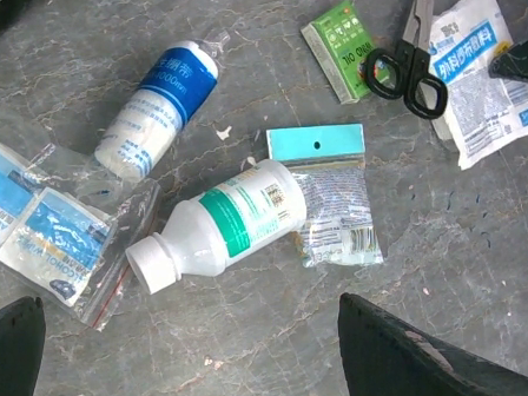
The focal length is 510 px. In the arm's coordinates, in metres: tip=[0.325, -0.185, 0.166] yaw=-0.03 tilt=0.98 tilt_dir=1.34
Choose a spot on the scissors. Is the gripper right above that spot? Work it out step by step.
Scissors: at (407, 64)
Where the gripper would land: (116, 294)
Gap right in the image ≈ 0.185 m
Gap up in the image ≈ 0.147 m
Image right, in the arm's axes = (cos(yaw), sin(yaw)) = (cos(-0.03), sin(-0.03)) = (1.000, -0.030)
Image up, in the arm's axes = (-sin(yaw), cos(yaw)) = (0.030, 1.000)
Move = gap right · image right + gap up · image up = 0.185 · (1.000, -0.030) + 0.147 · (0.030, 1.000) = (0.189, 0.141) m
Goal = tip + move = (0.325, -0.185) + (0.189, 0.141) = (0.514, -0.044) m
Distance to move = √(0.189² + 0.141²) = 0.236 m
Lined up (within 0.02 m)? 0.236 ≥ 0.02, so no
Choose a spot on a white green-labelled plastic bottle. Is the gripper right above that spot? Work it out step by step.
White green-labelled plastic bottle: at (230, 220)
Where the gripper would land: (116, 294)
Gap right in the image ≈ 0.054 m
Gap up in the image ≈ 0.039 m
Image right, in the arm's axes = (cos(yaw), sin(yaw)) = (cos(-0.03), sin(-0.03)) = (1.000, -0.030)
Image up, in the arm's axes = (-sin(yaw), cos(yaw)) = (0.030, 1.000)
Move = gap right · image right + gap up · image up = 0.054 · (1.000, -0.030) + 0.039 · (0.030, 1.000) = (0.055, 0.037) m
Goal = tip + move = (0.325, -0.185) + (0.055, 0.037) = (0.380, -0.148) m
Distance to move = √(0.055² + 0.037²) = 0.066 m
Lined up (within 0.02 m)? 0.066 ≥ 0.02, so no
